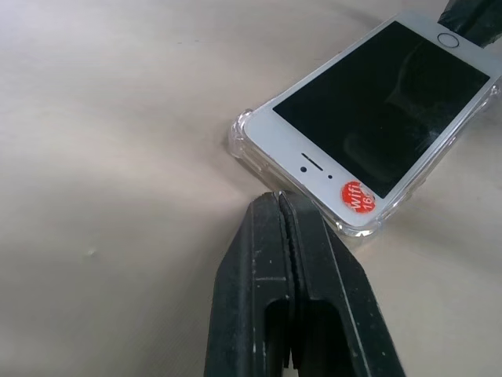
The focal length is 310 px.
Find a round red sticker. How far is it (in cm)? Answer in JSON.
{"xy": [358, 197], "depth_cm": 10.1}
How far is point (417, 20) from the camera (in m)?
0.147
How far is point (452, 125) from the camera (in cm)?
12.0
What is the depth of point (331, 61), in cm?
13.0
